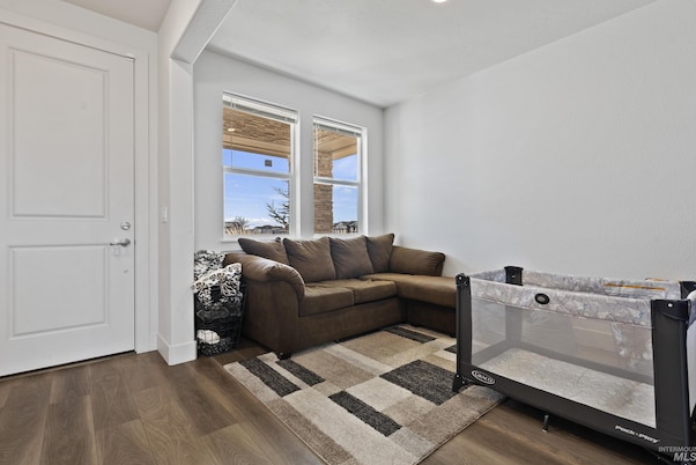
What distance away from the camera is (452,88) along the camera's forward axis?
377 cm

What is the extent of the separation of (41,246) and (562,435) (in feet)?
10.8

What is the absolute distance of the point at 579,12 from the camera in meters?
2.52

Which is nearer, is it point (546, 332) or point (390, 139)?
point (546, 332)

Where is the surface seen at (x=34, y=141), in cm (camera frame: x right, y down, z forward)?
(-213, -62, 222)

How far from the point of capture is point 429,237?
4.06m

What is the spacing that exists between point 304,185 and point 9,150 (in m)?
2.38

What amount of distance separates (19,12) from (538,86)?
4.03m

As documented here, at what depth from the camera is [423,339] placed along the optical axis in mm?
2937

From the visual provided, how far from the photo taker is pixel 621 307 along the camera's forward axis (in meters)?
1.41

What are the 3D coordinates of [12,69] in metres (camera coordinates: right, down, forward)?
(-2.21, -1.07, 2.15)

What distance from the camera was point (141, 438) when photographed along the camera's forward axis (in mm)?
1553

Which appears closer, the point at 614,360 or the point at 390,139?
the point at 614,360

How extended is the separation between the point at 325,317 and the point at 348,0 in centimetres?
239

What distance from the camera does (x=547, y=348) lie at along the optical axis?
1.67 metres

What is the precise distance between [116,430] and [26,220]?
1592 mm

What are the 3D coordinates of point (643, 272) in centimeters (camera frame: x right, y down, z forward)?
(221, 30, 252)

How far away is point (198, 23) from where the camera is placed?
2.00 m

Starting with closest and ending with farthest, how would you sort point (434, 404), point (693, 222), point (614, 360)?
point (614, 360)
point (434, 404)
point (693, 222)

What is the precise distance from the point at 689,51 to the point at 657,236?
128cm

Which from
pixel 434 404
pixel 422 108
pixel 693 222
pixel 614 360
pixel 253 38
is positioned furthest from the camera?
pixel 422 108

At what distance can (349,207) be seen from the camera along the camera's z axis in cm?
440

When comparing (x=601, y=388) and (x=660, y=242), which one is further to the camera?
(x=660, y=242)
